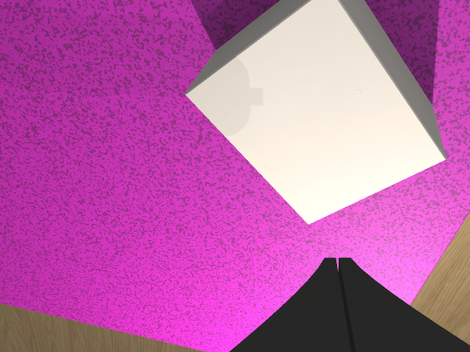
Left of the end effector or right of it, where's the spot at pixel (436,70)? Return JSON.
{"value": "right"}

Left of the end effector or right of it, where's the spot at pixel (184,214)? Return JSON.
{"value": "left"}

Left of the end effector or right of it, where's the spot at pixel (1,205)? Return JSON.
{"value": "left"}

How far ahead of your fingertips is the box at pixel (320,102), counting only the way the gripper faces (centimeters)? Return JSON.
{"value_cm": 13.8}

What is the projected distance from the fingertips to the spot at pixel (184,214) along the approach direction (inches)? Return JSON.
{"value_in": 9.5}

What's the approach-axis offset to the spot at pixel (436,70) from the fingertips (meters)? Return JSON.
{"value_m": 0.199}

